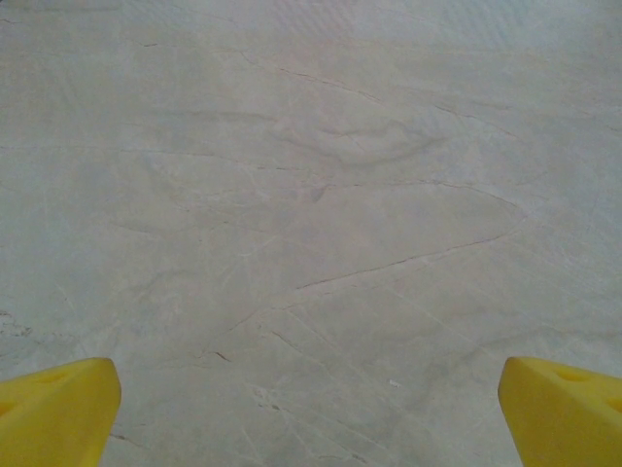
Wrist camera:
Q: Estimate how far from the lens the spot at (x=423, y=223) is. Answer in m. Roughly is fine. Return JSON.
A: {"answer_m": 0.18}
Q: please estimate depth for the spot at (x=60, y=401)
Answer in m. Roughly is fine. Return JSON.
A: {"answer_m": 0.08}
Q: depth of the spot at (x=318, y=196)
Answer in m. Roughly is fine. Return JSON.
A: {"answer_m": 0.19}
